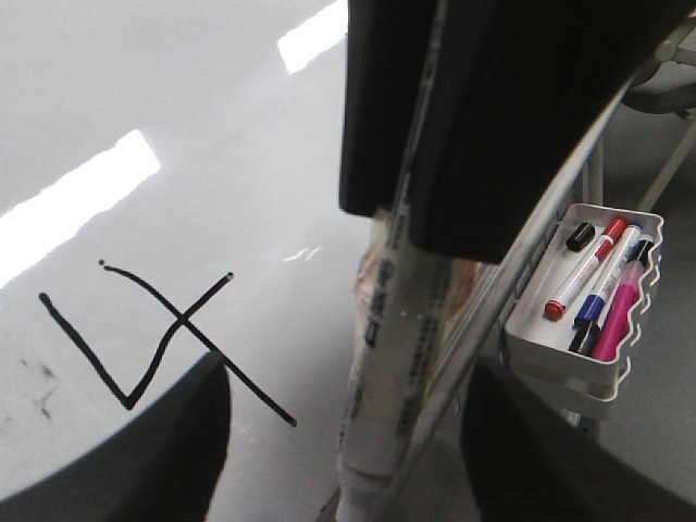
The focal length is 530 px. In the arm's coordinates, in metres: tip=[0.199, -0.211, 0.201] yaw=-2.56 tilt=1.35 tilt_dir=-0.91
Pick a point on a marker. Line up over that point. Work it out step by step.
Marker: at (583, 271)
Where the gripper would land: (347, 392)
Gap right in the image ~ 0.145 m
Gap up in the image ~ 0.308 m
Image right, in the arm's axes = (cos(yaw), sin(yaw)) = (cos(-2.56), sin(-2.56)) = (-0.836, -0.549)
Image up, in the arm's axes = (-sin(yaw), cos(yaw)) = (0.549, -0.836)
Move = gap right * image right + gap up * image up = 0.145 * (-0.836, -0.549) + 0.308 * (0.549, -0.836) = (0.048, -0.337) m
Goal = tip + move = (0.199, -0.211) + (0.048, -0.337) = (0.247, -0.548) m
Length of the move = sqrt(0.048**2 + (-0.337)**2) = 0.340 m
Already lined up (within 0.02 m)? 0.340 >= 0.02, so no
